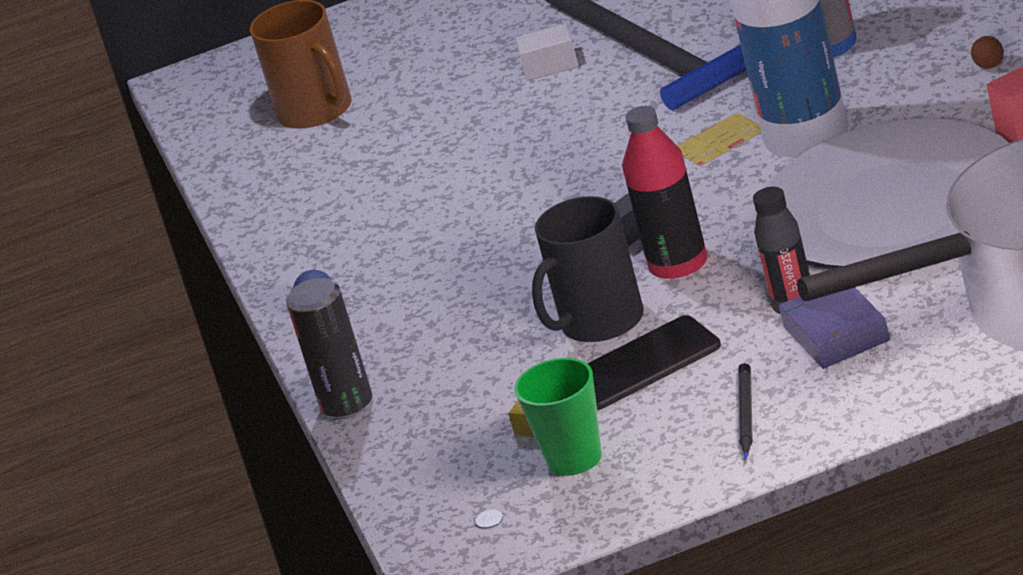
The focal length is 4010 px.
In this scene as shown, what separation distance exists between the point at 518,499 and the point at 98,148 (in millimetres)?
2700

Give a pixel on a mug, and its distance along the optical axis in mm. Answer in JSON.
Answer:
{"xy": [587, 271], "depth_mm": 3823}

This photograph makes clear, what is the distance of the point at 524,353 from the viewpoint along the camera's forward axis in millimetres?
3880

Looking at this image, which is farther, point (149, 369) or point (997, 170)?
point (149, 369)

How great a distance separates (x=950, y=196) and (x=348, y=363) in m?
0.59

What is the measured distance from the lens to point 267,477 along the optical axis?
15.878ft

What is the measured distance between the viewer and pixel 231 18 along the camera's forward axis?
4.54m

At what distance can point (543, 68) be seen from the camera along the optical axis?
14.162 ft

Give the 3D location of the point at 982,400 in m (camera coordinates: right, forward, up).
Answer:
(0.427, 3.639, -0.103)

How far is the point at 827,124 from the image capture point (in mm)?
4050

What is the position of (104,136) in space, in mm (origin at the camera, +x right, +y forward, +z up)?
(-639, 6293, 236)

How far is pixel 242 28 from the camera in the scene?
455.0 cm

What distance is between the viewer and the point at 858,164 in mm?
4011

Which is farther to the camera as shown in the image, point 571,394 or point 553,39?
point 553,39

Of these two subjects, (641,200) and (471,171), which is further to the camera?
(471,171)

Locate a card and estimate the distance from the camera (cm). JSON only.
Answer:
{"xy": [719, 139], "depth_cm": 412.6}

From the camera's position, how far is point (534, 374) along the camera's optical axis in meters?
3.69

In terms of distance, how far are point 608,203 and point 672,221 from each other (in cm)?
7.6

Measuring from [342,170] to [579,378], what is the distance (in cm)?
64.6
